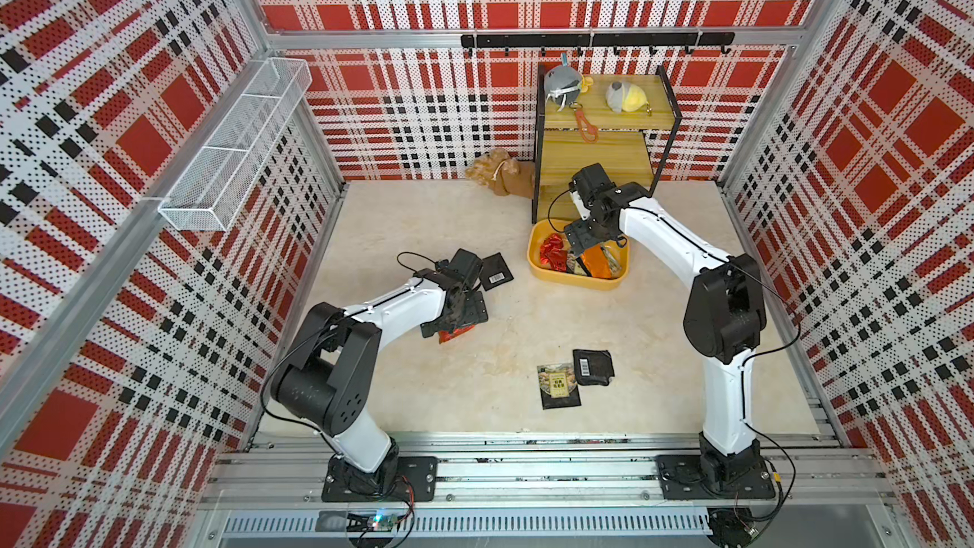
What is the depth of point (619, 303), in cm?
98.7
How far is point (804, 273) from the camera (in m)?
0.957
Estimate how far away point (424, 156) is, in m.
1.235
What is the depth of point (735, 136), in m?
1.158
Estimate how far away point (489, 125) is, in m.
1.149
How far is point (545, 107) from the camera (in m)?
0.877
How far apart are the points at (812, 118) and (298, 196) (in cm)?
126.6
